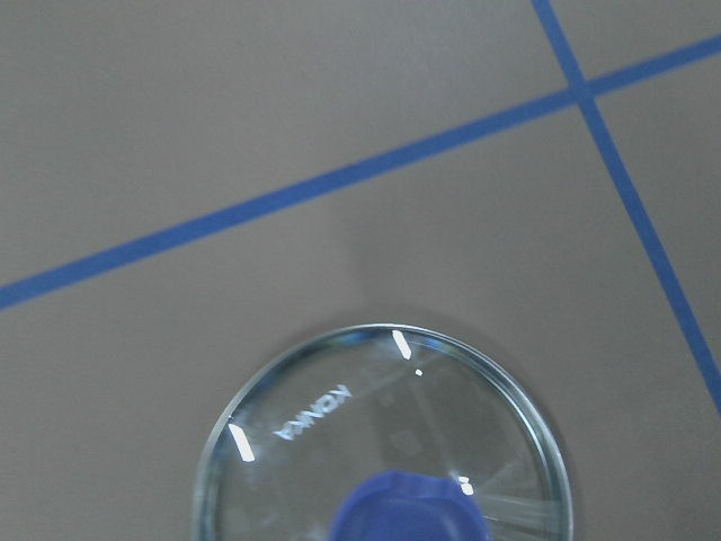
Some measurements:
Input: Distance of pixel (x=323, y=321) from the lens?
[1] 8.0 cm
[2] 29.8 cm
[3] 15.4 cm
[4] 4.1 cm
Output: 2
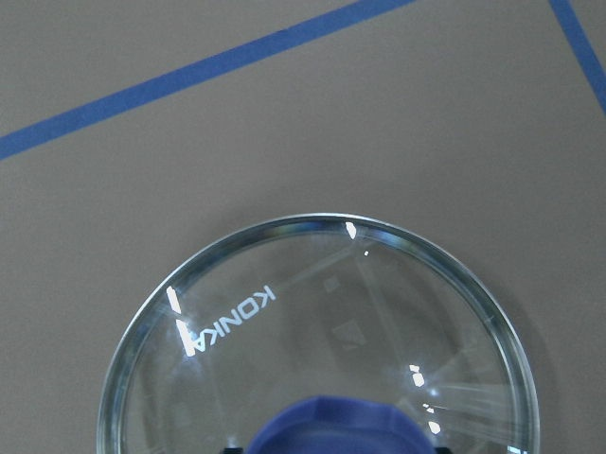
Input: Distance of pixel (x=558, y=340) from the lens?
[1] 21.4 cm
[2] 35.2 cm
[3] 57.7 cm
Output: 1
